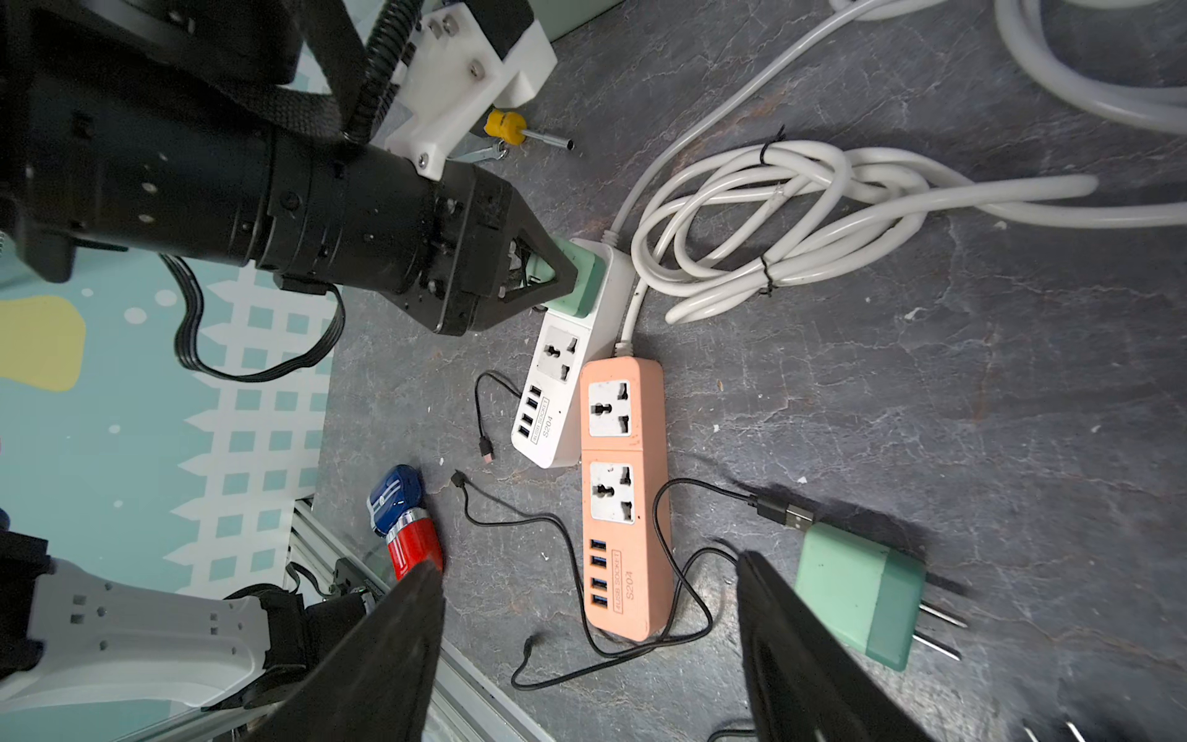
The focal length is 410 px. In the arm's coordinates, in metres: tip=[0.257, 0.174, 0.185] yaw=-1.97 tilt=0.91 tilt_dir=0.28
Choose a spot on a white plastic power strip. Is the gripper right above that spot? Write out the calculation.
White plastic power strip: at (556, 385)
Going straight down, the gripper lands at: (586, 596)
Error right in the picture ~ -0.144 m
Error up in the picture ~ 0.073 m
Picture right, in the arm's axes = (cos(yaw), sin(yaw)) = (cos(-1.97), sin(-1.97)) = (-0.389, -0.921)
Picture up, in the arm's axes = (-sin(yaw), cos(yaw)) = (0.921, -0.389)
Move = error right * picture right + error up * picture up = -0.144 * (-0.389, -0.921) + 0.073 * (0.921, -0.389) = (0.123, 0.104) m
New position = tip + move = (0.257, 0.174) + (0.123, 0.104) = (0.380, 0.278) m
Distance to move = sqrt(0.123**2 + 0.104**2) = 0.161 m
Lined up (within 0.02 m)? 0.161 >= 0.02, so no
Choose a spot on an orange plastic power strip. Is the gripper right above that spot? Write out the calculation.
Orange plastic power strip: at (624, 489)
Going straight down, the gripper lands at: (586, 596)
Error right in the picture ~ -0.087 m (measured parallel to the ground, though from here the point appears right of the landing spot)
Error up in the picture ~ 0.008 m
Picture right, in the arm's axes = (cos(yaw), sin(yaw)) = (cos(-1.97), sin(-1.97)) = (-0.389, -0.921)
Picture up, in the arm's axes = (-sin(yaw), cos(yaw)) = (0.921, -0.389)
Move = error right * picture right + error up * picture up = -0.087 * (-0.389, -0.921) + 0.008 * (0.921, -0.389) = (0.041, 0.077) m
New position = tip + move = (0.257, 0.174) + (0.041, 0.077) = (0.298, 0.251) m
Distance to move = sqrt(0.041**2 + 0.077**2) = 0.087 m
Lined up (within 0.02 m)? 0.087 >= 0.02, so no
